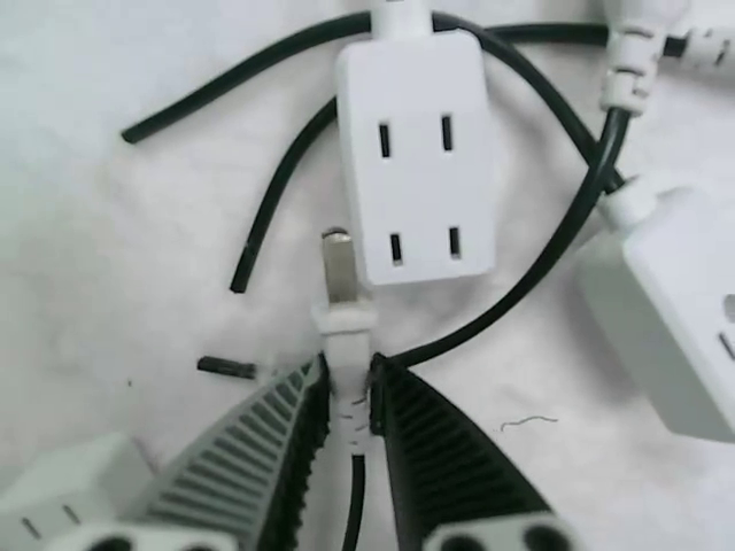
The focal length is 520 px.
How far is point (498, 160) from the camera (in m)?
0.120
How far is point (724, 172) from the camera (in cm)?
11.7
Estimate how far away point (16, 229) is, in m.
0.133
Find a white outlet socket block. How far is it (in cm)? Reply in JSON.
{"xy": [75, 487], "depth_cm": 11.7}
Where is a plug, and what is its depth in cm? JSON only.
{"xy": [411, 88], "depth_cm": 9.8}
